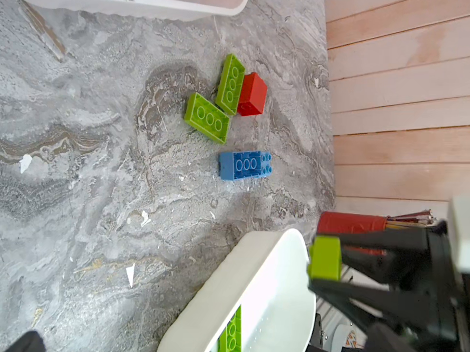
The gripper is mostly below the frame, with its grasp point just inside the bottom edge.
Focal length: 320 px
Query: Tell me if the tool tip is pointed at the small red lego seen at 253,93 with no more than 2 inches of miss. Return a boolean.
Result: False
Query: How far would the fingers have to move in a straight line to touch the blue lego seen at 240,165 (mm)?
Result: 311 millimetres.
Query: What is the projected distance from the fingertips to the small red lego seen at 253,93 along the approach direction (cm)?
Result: 33.3 centimetres.
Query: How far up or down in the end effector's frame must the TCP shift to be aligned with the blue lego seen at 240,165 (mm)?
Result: 95 millimetres down.
